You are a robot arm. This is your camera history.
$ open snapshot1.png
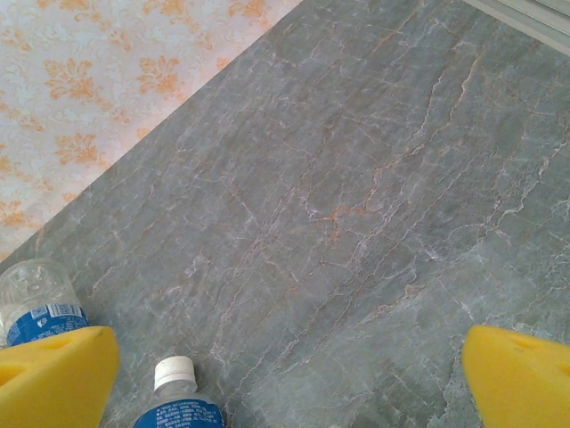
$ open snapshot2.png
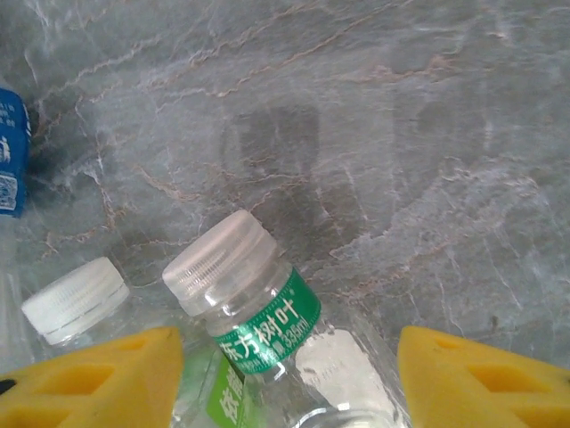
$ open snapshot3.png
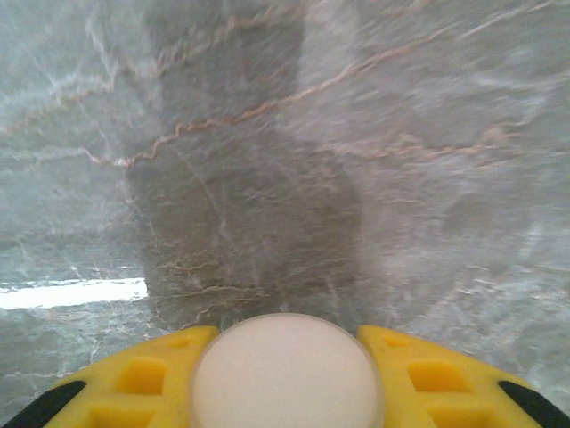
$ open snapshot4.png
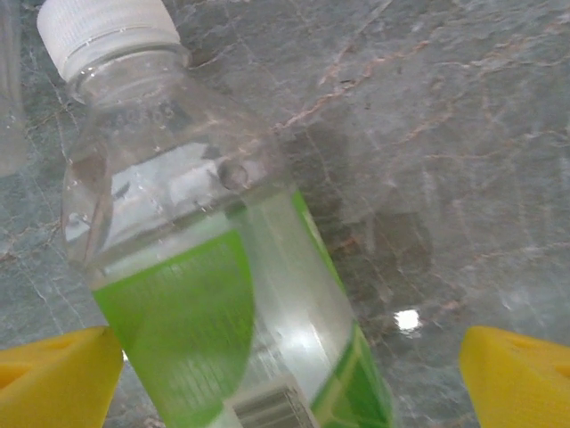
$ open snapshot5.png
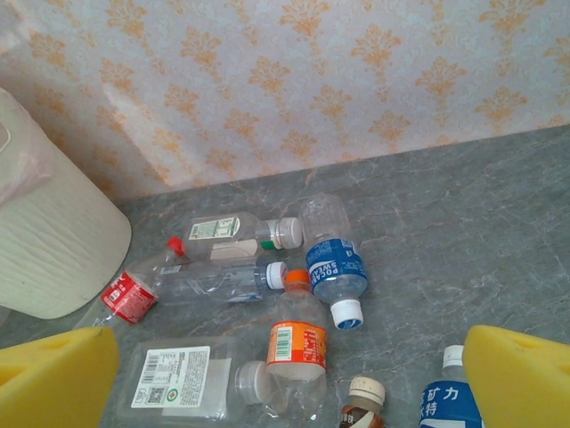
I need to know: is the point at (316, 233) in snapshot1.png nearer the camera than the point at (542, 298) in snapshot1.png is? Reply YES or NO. NO.
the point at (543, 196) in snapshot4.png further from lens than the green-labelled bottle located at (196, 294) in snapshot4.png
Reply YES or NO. YES.
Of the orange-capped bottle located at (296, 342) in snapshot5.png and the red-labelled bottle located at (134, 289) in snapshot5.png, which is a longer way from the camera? The red-labelled bottle is deeper.
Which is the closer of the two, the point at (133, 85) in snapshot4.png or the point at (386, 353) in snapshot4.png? It looks like the point at (133, 85) in snapshot4.png is nearer.
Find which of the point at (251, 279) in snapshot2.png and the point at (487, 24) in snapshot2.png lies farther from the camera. The point at (487, 24) in snapshot2.png, it's more distant.
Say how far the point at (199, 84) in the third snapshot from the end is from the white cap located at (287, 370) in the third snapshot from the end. About 2.4 in.
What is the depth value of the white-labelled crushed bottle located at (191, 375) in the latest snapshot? 14.3 in.
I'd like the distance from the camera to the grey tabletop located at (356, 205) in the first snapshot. Around 11.1 in.
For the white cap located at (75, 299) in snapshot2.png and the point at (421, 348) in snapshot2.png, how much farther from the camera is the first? The gap is 1.6 in.
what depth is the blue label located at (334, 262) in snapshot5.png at The depth is 14.6 in.
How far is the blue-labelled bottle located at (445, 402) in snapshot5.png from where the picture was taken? 10.5 in or so.
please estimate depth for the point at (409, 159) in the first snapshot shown That's 10.9 in.
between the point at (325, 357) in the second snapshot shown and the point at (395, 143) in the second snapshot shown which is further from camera The farther one is the point at (395, 143) in the second snapshot shown.
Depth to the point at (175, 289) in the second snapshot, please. I'd say 4.6 in.
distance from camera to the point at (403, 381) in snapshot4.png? 5.3 in.
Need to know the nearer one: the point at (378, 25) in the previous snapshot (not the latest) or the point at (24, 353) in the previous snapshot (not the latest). Pretty sure it's the point at (24, 353) in the previous snapshot (not the latest).
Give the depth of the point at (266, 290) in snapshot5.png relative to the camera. About 16.7 in from the camera.
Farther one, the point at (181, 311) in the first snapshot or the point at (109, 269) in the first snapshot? The point at (109, 269) in the first snapshot, it's more distant.
